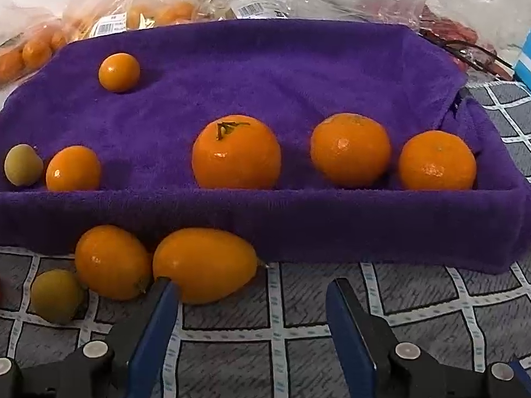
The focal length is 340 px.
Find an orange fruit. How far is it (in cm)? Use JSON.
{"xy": [235, 152], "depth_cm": 14.7}
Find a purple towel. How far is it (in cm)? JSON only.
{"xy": [284, 73], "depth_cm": 25.3}
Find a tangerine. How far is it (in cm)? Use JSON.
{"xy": [351, 150], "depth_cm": 15.6}
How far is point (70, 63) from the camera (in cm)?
25.9
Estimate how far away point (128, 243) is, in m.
0.132
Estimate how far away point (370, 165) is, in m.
0.155
